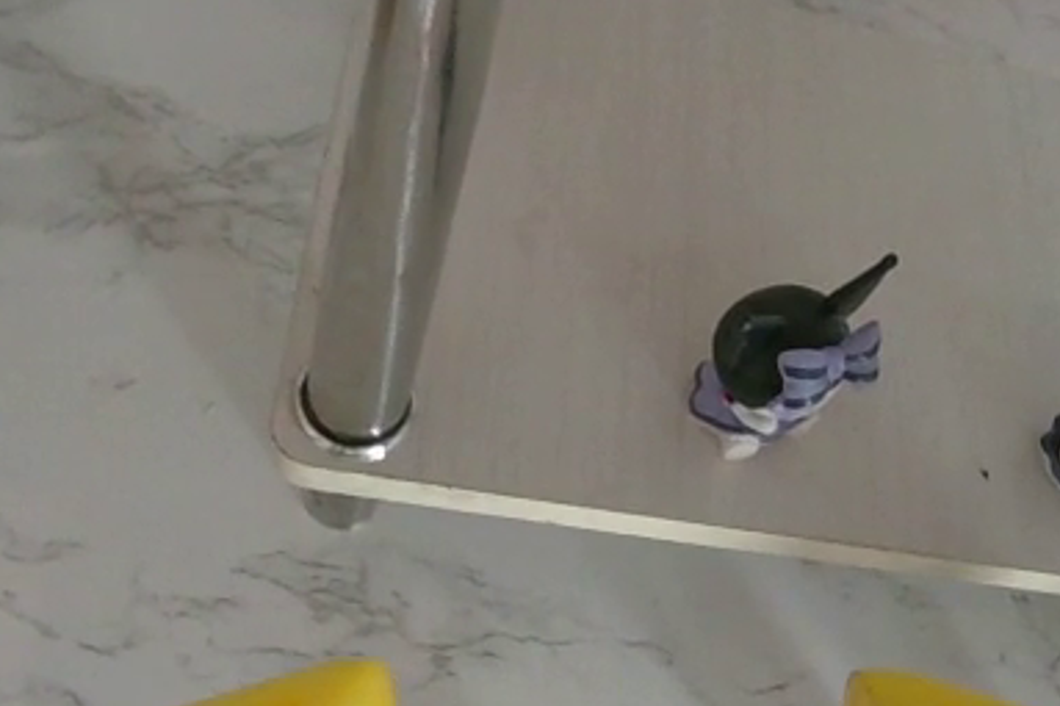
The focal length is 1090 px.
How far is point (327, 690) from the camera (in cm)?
8.3
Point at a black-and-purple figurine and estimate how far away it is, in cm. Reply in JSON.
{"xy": [787, 347], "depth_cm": 25.7}
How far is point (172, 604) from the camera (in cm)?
30.0
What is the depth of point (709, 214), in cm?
33.2
